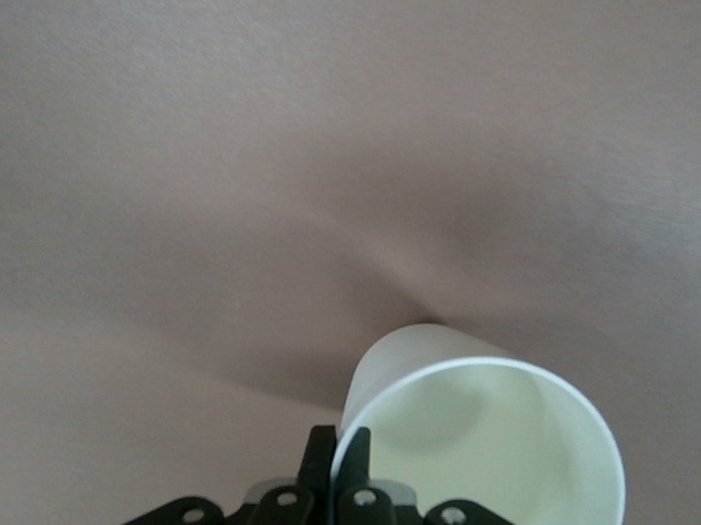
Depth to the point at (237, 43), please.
7.8 in
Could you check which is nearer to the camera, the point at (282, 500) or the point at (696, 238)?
the point at (282, 500)
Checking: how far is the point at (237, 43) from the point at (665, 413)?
9.4 in
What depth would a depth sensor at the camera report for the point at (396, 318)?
8.8 in
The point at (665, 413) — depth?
9.2 in
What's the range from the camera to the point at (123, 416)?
9.4 in
